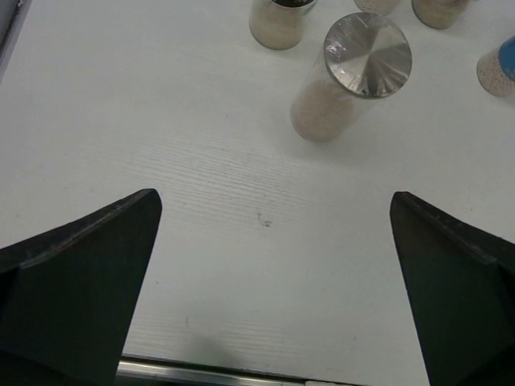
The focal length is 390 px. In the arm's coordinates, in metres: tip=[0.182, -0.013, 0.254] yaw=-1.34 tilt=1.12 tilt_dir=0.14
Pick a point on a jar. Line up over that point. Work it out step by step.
Jar: at (361, 67)
Spot straight below the gripper: (238, 225)
Error right in the picture ≈ 0.075 m
Error up in the picture ≈ 0.106 m
Picture right, in the arm's axes = (cos(yaw), sin(yaw)) = (cos(-1.34), sin(-1.34)) = (0.229, -0.973)
Picture up, in the arm's axes = (-sin(yaw), cos(yaw)) = (0.973, 0.229)
Move = error right × picture right + error up × picture up = 0.075 × (0.229, -0.973) + 0.106 × (0.973, 0.229) = (0.120, -0.049) m
Goal = tip + move = (0.182, -0.013) + (0.120, -0.049) = (0.302, -0.062) m
Distance to move = √(0.120² + (-0.049)²) = 0.130 m
Lined up before moving (within 0.02 m)? 0.130 ≥ 0.02, so no
